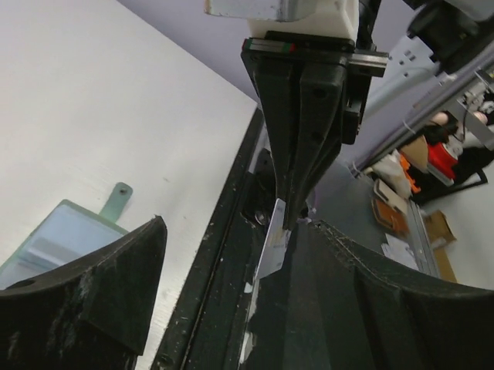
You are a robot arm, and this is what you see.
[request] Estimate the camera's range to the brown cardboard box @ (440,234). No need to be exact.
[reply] About 2474 mm.
